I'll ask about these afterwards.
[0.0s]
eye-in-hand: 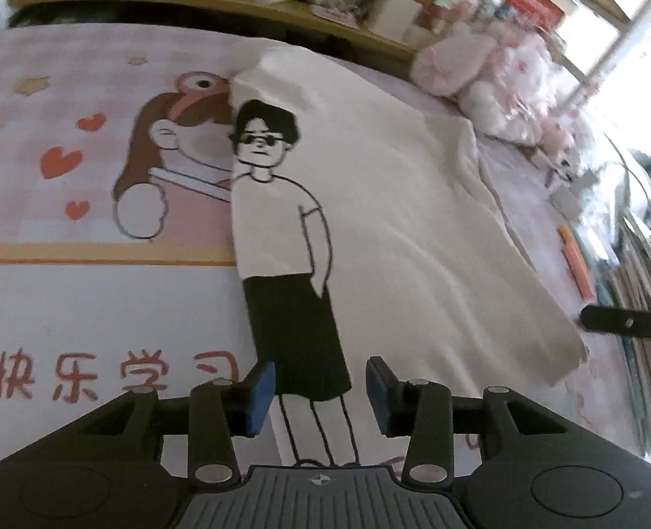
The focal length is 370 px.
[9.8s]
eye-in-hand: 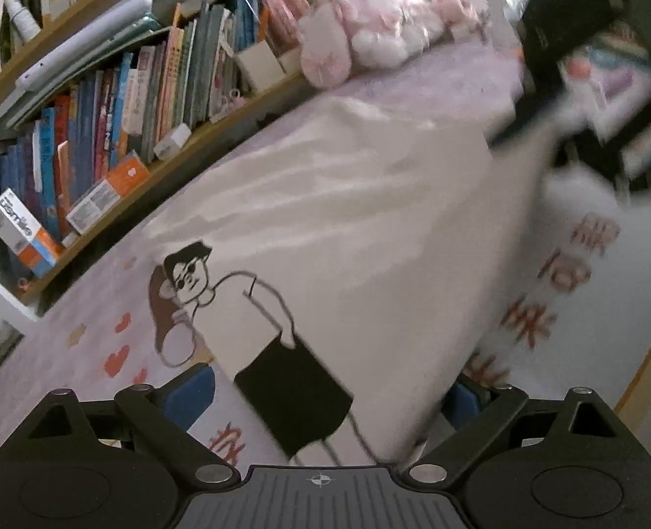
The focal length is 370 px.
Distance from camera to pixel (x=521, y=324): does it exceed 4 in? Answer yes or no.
Yes.
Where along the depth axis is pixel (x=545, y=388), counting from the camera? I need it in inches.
5.1 in.
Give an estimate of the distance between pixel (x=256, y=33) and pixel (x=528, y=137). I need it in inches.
21.2 in.
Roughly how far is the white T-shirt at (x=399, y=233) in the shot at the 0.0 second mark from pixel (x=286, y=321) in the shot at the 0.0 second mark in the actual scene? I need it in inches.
4.3 in.
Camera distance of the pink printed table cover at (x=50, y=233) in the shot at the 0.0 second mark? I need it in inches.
6.8 in.
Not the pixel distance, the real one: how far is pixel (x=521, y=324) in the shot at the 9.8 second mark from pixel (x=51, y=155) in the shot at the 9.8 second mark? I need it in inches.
25.2 in.
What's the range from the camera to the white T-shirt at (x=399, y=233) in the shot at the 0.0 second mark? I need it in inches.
10.0 in.
